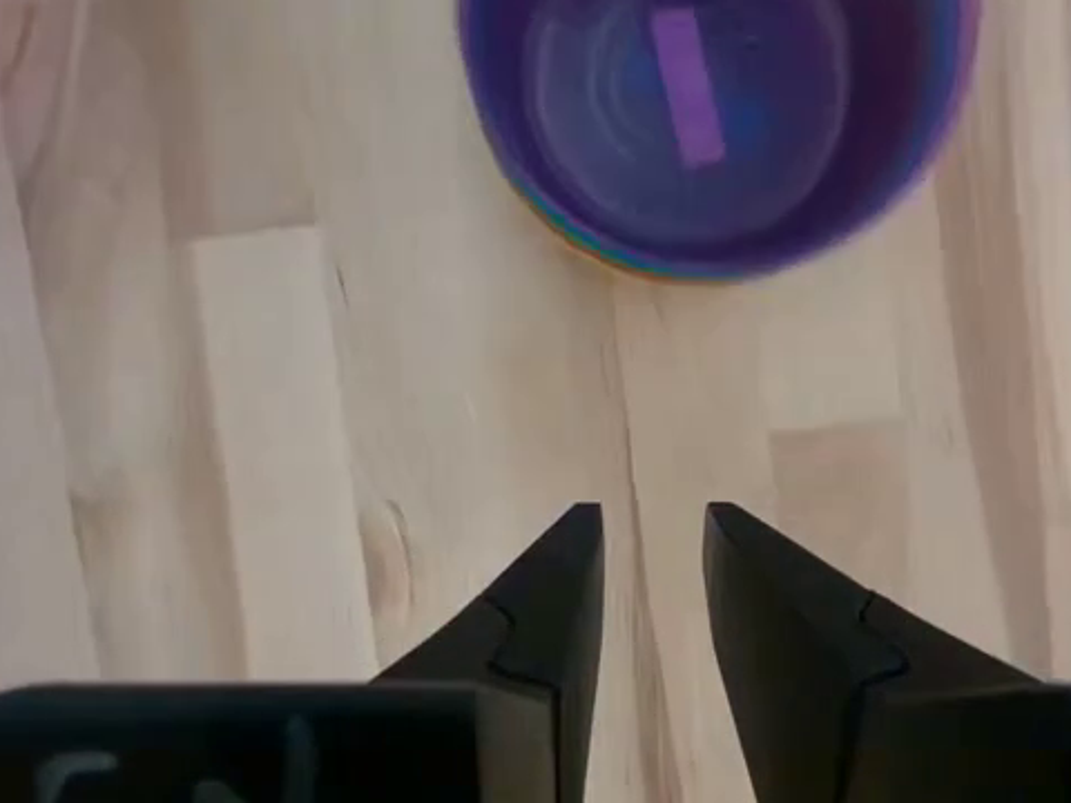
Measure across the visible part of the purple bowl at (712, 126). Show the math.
Real span ≈ 11.2 cm
Edges: (489, 140), (942, 140)
Span in pixels = 942 − 489 = 453 px
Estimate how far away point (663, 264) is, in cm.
18.5
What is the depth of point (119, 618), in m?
0.236
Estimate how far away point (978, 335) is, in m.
0.243
